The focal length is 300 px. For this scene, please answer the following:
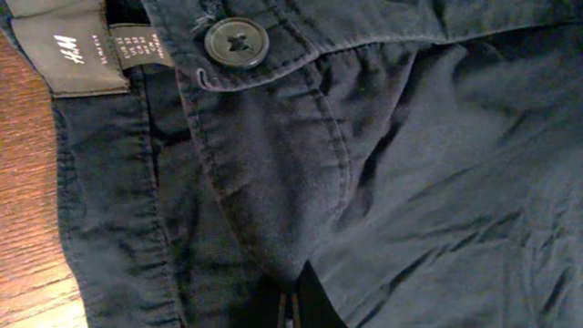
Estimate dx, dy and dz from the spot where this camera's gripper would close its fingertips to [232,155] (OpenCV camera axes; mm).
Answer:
(-27, -38, 40)

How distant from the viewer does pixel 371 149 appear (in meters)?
0.162

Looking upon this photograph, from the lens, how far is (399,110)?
0.556 feet

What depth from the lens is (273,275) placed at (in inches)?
3.00

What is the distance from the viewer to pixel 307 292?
0.222ft

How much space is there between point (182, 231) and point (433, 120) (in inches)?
6.07

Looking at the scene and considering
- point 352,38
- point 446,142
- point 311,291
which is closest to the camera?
point 311,291

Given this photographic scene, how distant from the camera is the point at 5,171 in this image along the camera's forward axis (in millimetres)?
123

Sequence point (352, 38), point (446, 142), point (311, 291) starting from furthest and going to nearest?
1. point (446, 142)
2. point (352, 38)
3. point (311, 291)

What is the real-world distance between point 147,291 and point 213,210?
0.165ft

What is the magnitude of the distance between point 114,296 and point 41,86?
0.325ft

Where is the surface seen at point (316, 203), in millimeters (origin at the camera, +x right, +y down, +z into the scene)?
(11, 18, 140)

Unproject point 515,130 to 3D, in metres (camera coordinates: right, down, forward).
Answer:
(0.151, -0.023, 0.199)

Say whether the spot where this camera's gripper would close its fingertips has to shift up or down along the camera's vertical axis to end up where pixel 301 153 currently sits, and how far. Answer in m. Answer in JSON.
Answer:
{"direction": "up", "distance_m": 0.039}

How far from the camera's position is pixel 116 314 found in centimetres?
14.1

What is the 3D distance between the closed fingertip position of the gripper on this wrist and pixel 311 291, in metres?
0.028

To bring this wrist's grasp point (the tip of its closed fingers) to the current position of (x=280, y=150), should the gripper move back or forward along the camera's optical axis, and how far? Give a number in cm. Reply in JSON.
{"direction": "forward", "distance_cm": 4.4}

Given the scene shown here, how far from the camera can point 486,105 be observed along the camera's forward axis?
7.48 inches

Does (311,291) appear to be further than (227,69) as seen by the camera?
No

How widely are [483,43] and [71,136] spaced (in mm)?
234

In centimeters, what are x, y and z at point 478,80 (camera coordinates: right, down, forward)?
(11.8, -5.3, 18.6)

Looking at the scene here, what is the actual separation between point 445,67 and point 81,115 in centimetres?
19.5

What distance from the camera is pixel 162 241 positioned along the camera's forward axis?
0.144 metres

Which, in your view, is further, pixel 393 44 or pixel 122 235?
pixel 393 44

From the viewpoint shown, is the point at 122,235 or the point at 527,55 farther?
the point at 527,55

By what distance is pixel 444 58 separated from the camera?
177mm
